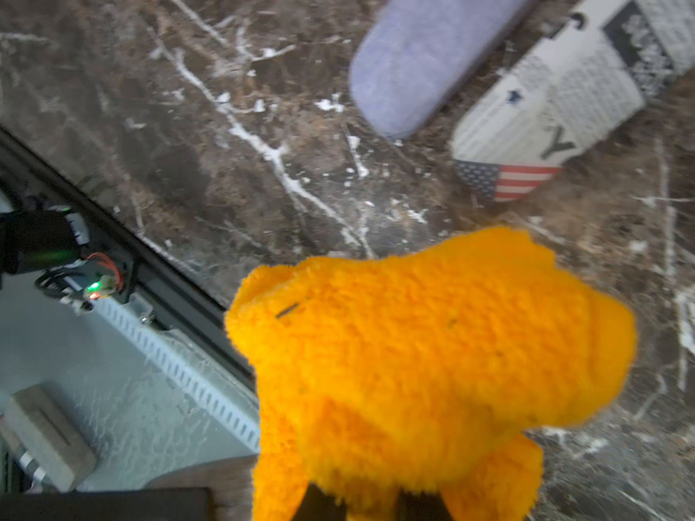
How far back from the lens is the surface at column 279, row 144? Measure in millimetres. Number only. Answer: 260
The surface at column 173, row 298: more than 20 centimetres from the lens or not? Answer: Yes.
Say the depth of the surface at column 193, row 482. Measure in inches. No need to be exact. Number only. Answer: 5
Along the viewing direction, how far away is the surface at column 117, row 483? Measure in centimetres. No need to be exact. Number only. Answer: 50
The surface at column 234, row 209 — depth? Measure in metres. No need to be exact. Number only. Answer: 0.29
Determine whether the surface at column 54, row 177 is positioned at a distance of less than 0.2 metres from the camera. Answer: No.
